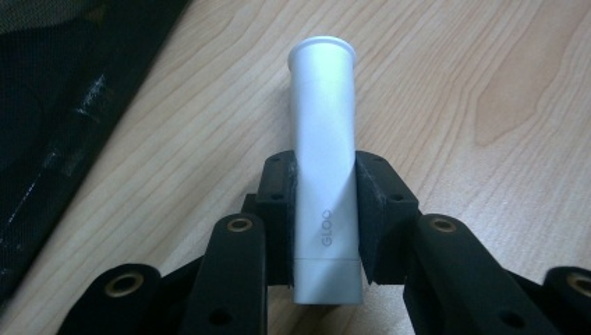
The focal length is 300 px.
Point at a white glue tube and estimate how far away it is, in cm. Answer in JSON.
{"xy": [326, 265], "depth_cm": 8.6}
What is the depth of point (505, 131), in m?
0.128
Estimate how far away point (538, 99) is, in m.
0.134
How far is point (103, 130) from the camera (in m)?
0.119
